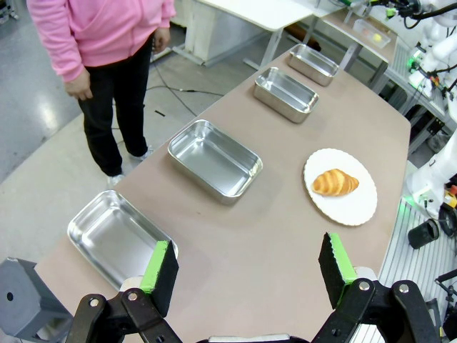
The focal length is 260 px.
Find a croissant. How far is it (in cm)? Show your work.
Position in the image: (335, 183)
Edge pixels: (335, 168), (335, 196)
Size in pixels = 196 - 168 = 28 px
Actual size ≈ 6.6 cm
Distance = focal length · actual size / size in pixels = 260 · 6.6 / 28 = 61.3 cm
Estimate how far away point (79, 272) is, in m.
0.393
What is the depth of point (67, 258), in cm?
39.9
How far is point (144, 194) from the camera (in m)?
0.508
